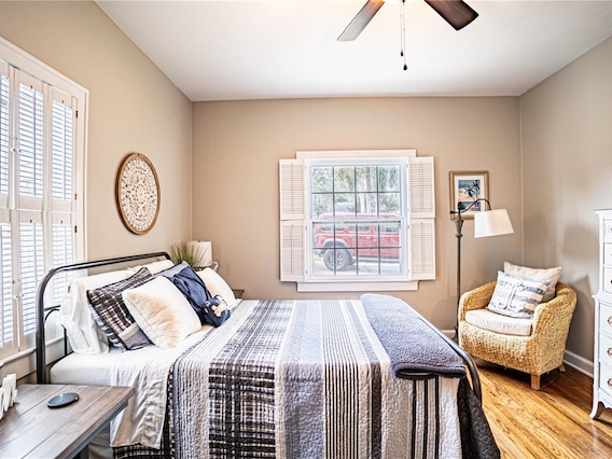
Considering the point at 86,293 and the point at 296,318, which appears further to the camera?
the point at 296,318

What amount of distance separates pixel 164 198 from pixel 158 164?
0.32 m

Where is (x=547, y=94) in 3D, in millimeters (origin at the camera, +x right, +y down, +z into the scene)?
(2406, -1347, 3342)

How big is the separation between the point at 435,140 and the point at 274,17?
2.27m

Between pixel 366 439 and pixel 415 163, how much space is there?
2917 millimetres

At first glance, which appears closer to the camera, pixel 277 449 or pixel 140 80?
pixel 277 449

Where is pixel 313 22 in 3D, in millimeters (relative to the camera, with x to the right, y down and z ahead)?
(48, -1475, 2359)

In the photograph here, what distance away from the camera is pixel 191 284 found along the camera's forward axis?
2.32 metres

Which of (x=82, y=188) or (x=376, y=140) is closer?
(x=82, y=188)

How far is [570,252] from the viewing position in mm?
3110

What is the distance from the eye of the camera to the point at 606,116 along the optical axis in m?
2.70

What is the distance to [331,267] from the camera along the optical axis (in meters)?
3.81

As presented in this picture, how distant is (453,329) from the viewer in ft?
12.2

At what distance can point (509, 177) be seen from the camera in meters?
3.75

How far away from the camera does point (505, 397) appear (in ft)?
8.49

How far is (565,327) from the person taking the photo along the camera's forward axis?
2.81 m

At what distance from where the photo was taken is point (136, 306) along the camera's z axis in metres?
1.82

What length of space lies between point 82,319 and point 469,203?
3703 millimetres

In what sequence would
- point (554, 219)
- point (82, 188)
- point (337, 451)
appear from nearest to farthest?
point (337, 451), point (82, 188), point (554, 219)

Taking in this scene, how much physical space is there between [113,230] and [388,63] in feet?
8.67

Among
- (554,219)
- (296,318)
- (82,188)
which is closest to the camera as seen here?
(82,188)

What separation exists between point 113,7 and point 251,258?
8.14ft

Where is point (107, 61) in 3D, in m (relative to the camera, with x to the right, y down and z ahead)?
(-1.37, -1.16, 2.27)
